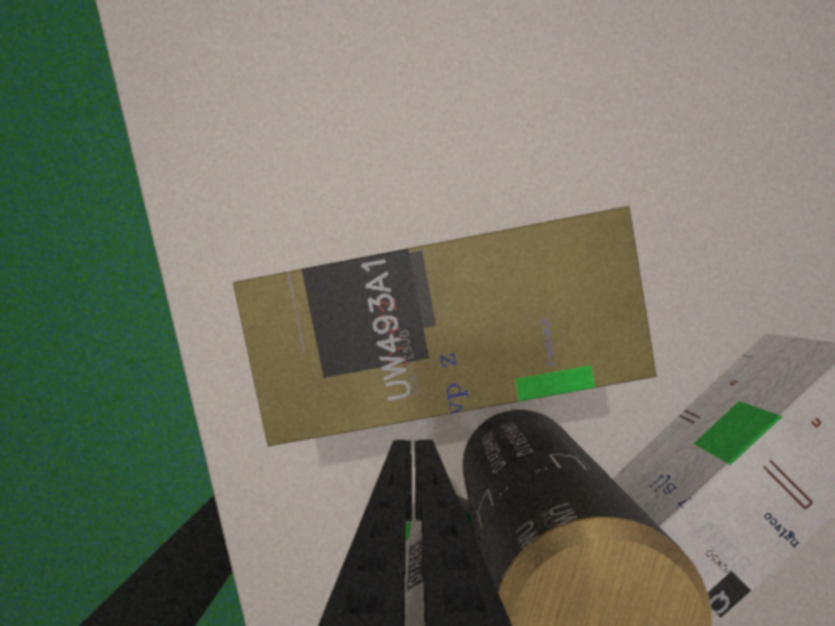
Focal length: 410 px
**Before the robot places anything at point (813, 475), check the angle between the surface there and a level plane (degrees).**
0 deg

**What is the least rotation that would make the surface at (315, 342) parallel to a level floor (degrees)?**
0 deg

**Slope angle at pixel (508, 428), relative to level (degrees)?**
90 deg

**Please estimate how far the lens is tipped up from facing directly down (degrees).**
3 deg

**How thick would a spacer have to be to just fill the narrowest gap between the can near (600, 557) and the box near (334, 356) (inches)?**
0.9 inches

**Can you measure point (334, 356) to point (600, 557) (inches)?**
4.6 inches

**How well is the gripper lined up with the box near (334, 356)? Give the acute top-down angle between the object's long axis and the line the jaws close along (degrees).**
10 deg

